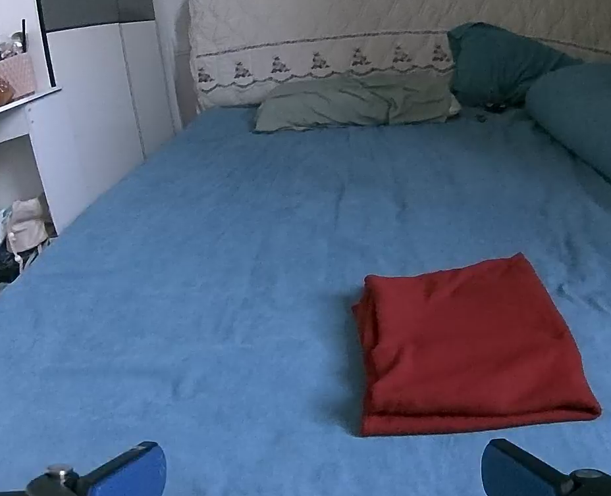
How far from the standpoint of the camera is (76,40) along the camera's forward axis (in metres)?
1.285

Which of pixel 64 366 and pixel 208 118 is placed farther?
pixel 208 118

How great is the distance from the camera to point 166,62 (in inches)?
76.67

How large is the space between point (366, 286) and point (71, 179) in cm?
102.6

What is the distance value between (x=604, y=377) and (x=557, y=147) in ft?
2.982

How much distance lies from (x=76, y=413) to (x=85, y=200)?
1.021 m

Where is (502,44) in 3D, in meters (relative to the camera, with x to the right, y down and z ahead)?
(0.668, -0.747, 1.545)

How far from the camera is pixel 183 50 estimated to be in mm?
1939

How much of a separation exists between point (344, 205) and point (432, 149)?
0.420 metres

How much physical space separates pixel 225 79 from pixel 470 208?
1.334 metres

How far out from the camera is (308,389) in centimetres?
46.3

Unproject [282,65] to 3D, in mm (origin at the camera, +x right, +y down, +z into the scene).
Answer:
(-92, -708, 1812)

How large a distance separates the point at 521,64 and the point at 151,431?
1628mm

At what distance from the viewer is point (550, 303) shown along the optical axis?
540 mm

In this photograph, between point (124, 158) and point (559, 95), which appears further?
point (124, 158)

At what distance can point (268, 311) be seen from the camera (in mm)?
602

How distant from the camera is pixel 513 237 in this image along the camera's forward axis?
2.372 feet

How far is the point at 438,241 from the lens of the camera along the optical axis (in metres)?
0.728

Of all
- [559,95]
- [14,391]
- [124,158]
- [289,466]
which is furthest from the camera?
[124,158]

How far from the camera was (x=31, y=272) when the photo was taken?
2.598ft

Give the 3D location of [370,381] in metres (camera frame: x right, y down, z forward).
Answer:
(0.062, 0.128, 0.459)

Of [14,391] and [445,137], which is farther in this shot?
[445,137]

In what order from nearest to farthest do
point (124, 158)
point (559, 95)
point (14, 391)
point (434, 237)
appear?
1. point (14, 391)
2. point (434, 237)
3. point (559, 95)
4. point (124, 158)
